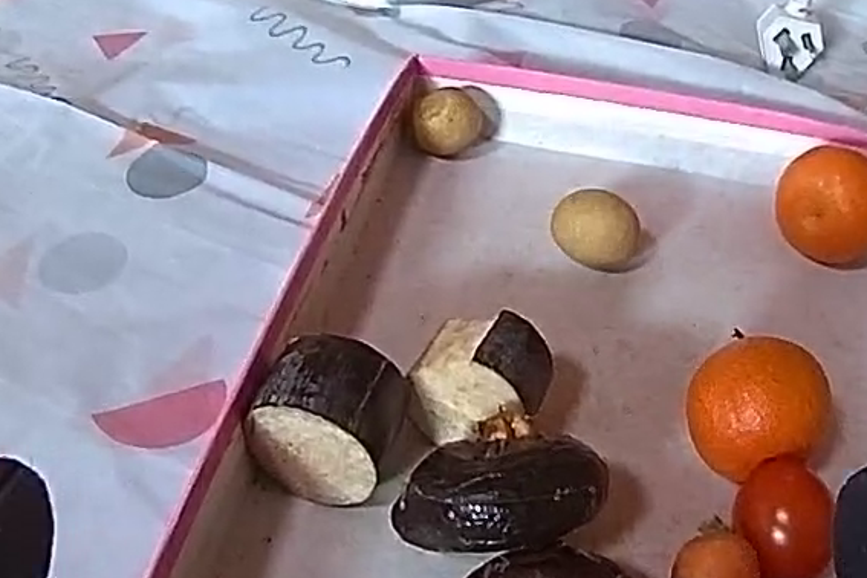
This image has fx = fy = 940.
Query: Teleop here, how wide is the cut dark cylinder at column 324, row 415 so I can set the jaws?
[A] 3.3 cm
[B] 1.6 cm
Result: A
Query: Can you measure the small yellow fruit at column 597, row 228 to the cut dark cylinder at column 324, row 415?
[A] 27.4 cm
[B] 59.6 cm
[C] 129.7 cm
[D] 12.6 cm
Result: D
